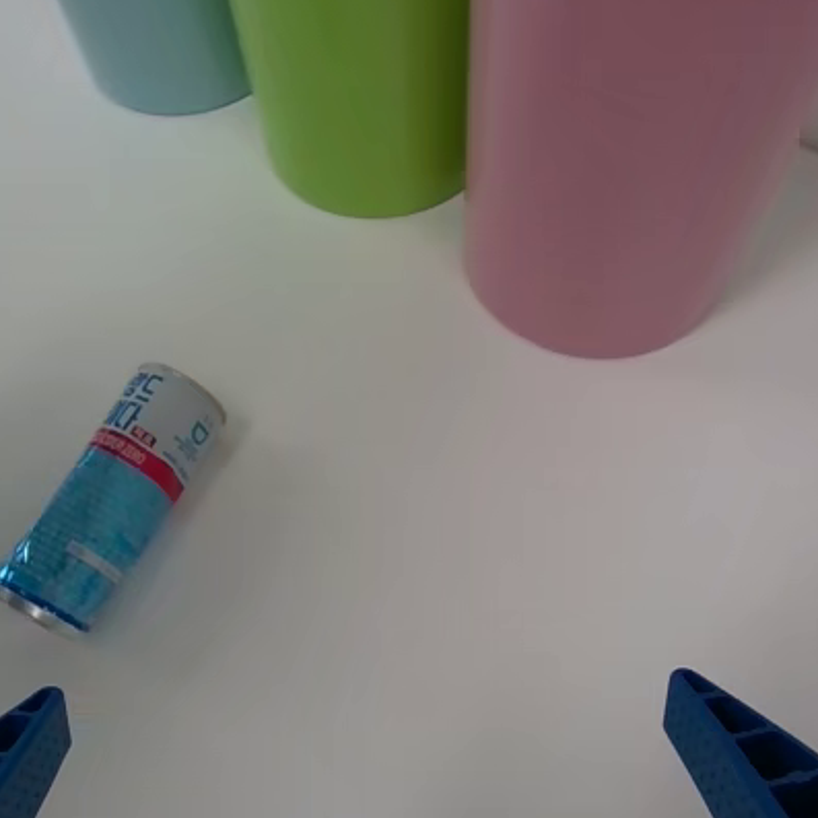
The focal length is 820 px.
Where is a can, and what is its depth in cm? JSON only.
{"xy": [110, 497], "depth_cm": 37.0}
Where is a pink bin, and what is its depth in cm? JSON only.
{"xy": [648, 97], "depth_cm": 29.3}
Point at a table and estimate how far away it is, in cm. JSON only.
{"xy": [456, 635], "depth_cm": 37.7}
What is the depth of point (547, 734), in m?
0.355
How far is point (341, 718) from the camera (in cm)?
36.4
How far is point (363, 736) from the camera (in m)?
0.360
